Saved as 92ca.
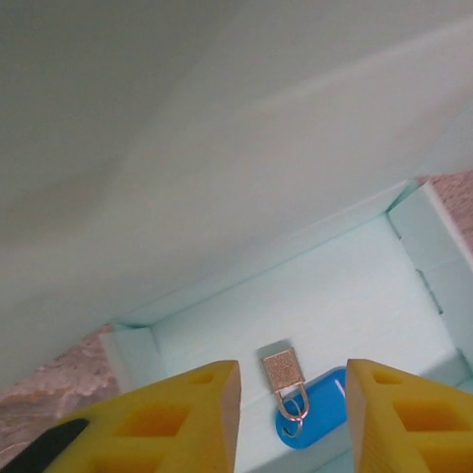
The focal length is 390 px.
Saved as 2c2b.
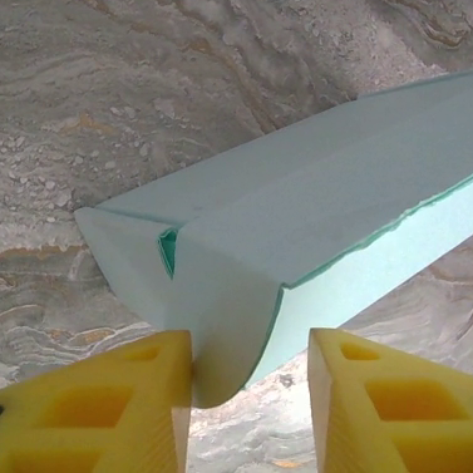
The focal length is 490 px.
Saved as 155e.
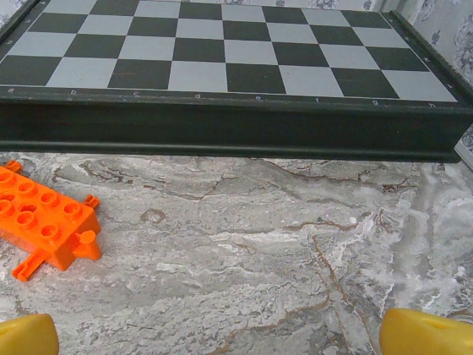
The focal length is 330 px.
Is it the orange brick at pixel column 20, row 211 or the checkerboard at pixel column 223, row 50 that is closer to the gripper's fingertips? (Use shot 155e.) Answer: the orange brick
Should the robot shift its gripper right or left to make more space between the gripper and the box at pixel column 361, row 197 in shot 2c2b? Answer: left
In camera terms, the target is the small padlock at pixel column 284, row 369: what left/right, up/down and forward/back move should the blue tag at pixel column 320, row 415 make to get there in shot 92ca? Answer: 1.8 cm left / 2.0 cm up / 0.5 cm forward
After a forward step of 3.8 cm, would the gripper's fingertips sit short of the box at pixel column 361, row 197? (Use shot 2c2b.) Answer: no
